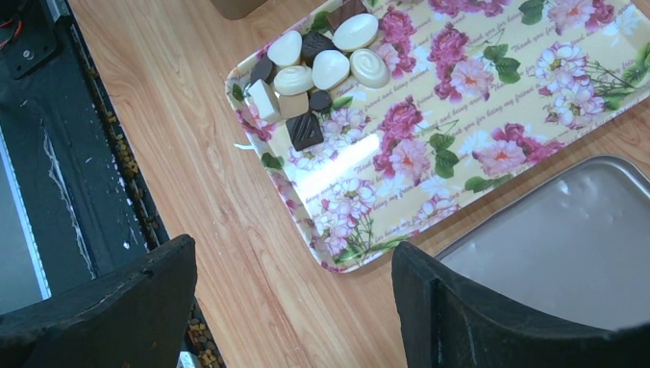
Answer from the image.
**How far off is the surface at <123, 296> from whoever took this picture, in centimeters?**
I'd estimate 9.1 cm.

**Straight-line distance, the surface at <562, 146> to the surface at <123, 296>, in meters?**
I'd say 0.304 m.

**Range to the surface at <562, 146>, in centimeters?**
I'd estimate 30.0 cm.

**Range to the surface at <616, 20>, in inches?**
I'd say 12.5 in.

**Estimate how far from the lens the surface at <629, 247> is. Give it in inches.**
It's 11.4 in away.

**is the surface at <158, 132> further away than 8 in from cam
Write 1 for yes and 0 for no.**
1

